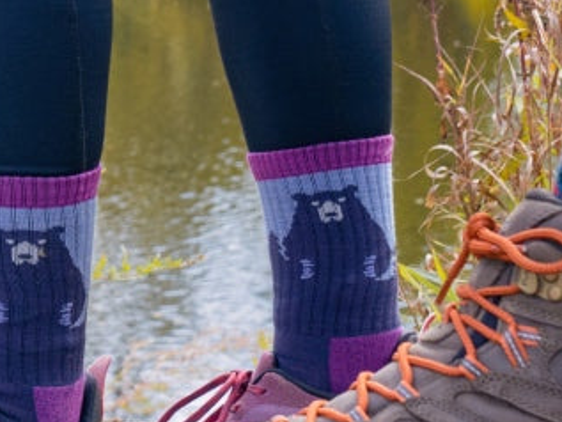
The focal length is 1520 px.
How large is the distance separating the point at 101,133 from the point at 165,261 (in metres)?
1.55

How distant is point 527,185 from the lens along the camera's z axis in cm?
234

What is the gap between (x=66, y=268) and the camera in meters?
1.49

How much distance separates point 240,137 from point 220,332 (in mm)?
1765

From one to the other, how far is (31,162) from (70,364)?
0.71 feet

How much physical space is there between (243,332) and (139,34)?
3654 millimetres

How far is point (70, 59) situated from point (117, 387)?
2.28 metres

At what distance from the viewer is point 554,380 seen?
1.23 m

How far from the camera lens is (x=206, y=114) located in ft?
19.9

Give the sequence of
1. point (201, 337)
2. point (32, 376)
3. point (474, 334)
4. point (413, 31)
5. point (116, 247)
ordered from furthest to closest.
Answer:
point (413, 31), point (116, 247), point (201, 337), point (32, 376), point (474, 334)

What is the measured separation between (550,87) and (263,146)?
2.68 feet

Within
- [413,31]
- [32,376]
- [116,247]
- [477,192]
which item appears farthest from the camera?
[413,31]

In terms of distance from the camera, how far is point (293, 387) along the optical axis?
1662 millimetres

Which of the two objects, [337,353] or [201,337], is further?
[201,337]

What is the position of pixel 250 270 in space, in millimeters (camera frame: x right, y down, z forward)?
(-85, 167, 4270)

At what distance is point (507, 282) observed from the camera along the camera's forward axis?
1.26 m

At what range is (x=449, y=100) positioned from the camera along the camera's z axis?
2.41 metres

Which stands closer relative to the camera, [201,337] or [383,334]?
[383,334]

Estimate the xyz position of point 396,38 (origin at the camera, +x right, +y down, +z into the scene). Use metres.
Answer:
(0.47, -0.71, 6.24)

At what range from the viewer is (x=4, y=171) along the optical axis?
143 centimetres

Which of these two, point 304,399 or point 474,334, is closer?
point 474,334

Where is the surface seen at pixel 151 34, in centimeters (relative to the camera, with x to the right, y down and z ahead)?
(-62, -84, 726)

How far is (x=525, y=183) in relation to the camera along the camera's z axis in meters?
2.35
